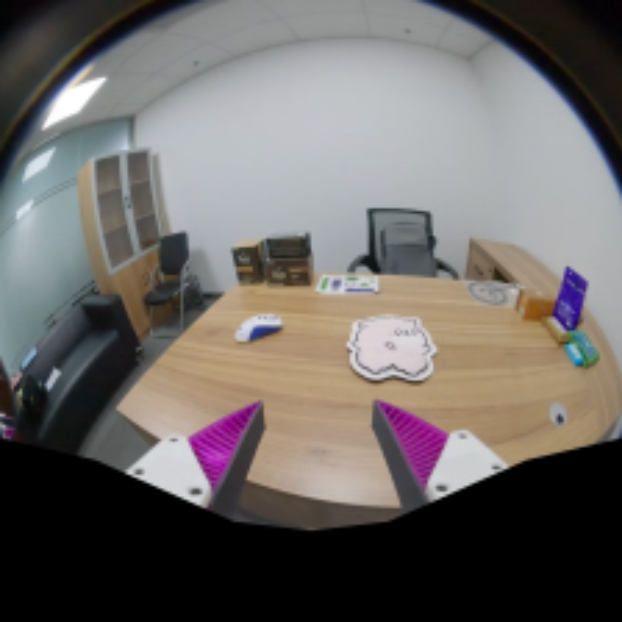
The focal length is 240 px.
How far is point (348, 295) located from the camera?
2.435ft

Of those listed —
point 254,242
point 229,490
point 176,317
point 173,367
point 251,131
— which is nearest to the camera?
point 229,490

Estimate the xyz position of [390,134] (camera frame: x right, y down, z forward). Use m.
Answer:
(0.595, -1.328, 1.403)

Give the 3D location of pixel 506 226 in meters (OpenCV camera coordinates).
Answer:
(1.644, -0.707, 1.433)

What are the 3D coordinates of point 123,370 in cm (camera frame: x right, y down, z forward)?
(-152.6, 49.0, 147.5)

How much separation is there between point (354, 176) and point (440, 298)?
4.665 feet

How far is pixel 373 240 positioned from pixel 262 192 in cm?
111.2

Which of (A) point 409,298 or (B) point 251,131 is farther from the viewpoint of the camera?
(B) point 251,131

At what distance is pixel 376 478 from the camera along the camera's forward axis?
26.8 centimetres

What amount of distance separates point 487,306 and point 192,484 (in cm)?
80.6

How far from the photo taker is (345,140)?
5.006ft

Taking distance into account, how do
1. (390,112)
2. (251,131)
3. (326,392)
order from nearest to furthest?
(326,392)
(390,112)
(251,131)

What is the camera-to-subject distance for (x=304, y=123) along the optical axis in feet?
4.99

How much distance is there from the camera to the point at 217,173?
1.91m

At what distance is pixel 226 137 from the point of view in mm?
1698

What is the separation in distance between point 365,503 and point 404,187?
1933 millimetres

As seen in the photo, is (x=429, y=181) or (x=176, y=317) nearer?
(x=429, y=181)

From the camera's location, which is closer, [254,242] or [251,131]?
[254,242]

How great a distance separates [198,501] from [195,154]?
265.2 centimetres

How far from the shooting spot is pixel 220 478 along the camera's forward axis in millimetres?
72

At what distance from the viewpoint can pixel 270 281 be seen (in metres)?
0.84

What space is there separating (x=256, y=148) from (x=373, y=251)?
53.48 inches

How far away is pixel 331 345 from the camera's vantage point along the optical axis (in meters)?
0.54
